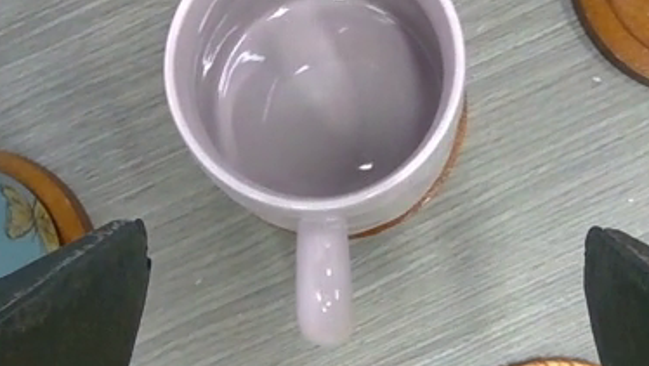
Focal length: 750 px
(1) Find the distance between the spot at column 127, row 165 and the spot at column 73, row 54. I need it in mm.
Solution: About 55 mm
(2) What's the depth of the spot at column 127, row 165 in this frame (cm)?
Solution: About 32.7 cm
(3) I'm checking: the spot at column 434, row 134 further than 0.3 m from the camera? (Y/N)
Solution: N
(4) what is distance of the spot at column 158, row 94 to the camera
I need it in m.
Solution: About 0.328 m
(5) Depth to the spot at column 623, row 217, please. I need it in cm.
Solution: About 30.7 cm
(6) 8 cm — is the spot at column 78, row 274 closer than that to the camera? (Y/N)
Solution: N
